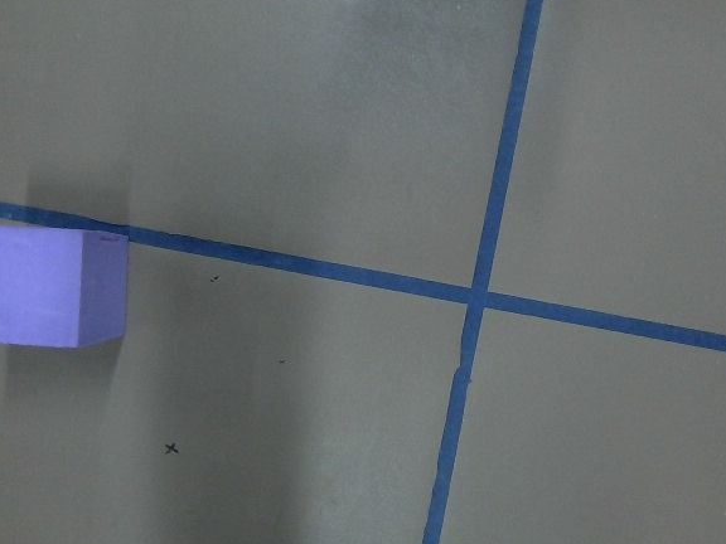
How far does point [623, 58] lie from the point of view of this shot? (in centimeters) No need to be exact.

36cm

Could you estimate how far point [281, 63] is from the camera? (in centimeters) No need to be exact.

36cm

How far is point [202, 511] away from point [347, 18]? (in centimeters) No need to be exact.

32cm

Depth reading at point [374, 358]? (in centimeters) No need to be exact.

36cm

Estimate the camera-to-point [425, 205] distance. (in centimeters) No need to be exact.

36cm

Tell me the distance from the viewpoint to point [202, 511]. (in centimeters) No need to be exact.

36cm

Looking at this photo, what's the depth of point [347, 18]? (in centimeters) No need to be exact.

36cm

